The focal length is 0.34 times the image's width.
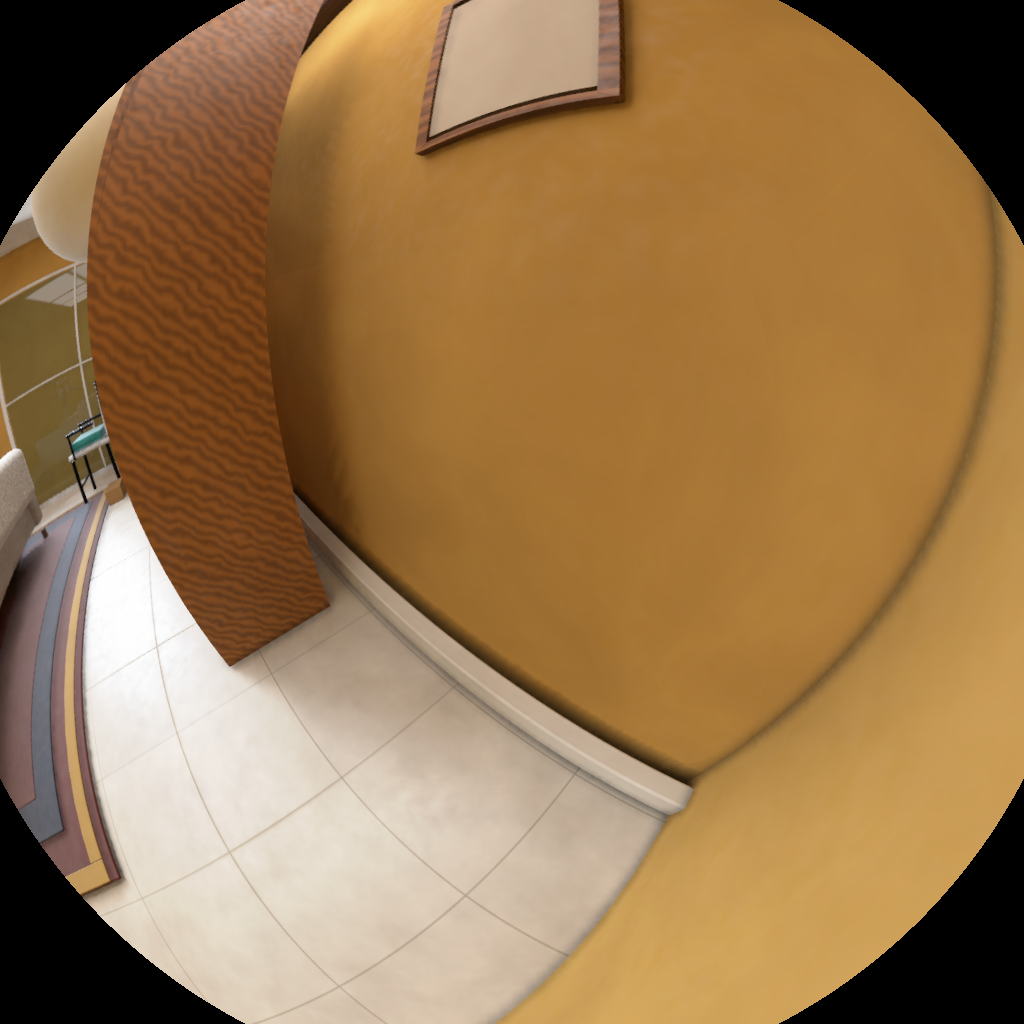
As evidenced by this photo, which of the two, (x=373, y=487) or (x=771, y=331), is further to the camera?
(x=373, y=487)

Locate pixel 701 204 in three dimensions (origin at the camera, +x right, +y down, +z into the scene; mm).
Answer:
(237, -384, 266)

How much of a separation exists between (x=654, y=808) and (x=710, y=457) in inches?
35.94

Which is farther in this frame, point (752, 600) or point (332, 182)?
point (332, 182)

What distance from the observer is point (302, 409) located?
1.26 metres

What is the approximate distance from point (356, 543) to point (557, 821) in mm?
1250

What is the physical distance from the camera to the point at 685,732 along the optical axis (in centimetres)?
62.1

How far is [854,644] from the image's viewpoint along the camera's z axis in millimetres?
327

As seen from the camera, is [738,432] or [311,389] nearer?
[738,432]

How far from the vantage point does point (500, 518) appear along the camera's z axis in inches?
28.59

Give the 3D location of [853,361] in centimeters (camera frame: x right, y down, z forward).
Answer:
(39.8, -17.5, 23.7)

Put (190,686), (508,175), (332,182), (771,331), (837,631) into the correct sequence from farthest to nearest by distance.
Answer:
(190,686)
(332,182)
(508,175)
(837,631)
(771,331)

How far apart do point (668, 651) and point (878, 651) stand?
0.39 metres

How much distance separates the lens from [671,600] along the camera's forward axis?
1.758ft

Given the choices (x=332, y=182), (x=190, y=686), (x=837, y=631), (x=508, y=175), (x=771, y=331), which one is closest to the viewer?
(x=771, y=331)

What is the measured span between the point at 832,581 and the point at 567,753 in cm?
75.6

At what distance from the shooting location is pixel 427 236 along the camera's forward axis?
0.54 metres

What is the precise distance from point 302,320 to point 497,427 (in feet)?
3.34

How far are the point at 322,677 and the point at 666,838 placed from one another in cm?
109.7

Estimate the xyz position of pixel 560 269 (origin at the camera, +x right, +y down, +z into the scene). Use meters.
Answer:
(0.072, -0.361, 0.428)

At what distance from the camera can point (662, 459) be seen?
18.13 inches

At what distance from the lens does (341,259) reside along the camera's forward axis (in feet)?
2.40

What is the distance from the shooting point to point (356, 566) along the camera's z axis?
4.093 ft
